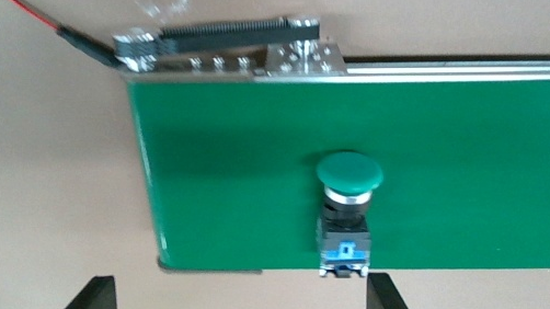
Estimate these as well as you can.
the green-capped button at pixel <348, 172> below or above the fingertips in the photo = above
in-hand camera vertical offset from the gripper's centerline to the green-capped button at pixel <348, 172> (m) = 0.023 up
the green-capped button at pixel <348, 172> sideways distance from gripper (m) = 0.058 to the right
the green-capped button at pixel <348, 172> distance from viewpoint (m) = 0.263
